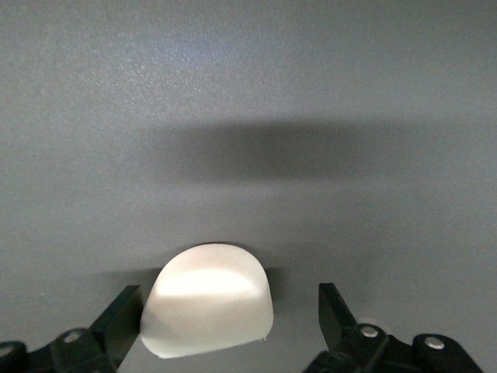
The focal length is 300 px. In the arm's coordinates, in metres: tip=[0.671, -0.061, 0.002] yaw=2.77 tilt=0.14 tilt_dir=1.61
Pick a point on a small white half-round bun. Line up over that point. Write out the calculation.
Small white half-round bun: pixel (207, 301)
Spot straight below the gripper: (232, 303)
Error right in the picture ≈ -0.010 m
Error up in the picture ≈ 0.018 m
Picture right, in the arm's axes = (cos(yaw), sin(yaw)) = (cos(2.77), sin(2.77)) = (-0.932, 0.363)
Picture up, in the arm's axes = (-sin(yaw), cos(yaw)) = (-0.363, -0.932)
Move = error right × picture right + error up × picture up = -0.010 × (-0.932, 0.363) + 0.018 × (-0.363, -0.932) = (0.003, -0.020) m
New position = tip + move = (0.671, -0.061) + (0.003, -0.020) = (0.674, -0.081) m
Length of the move = √(0.003² + (-0.020)²) = 0.02022 m
Lined up to begin with (within 0.02 m)? 0.02022 ≥ 0.02, so no
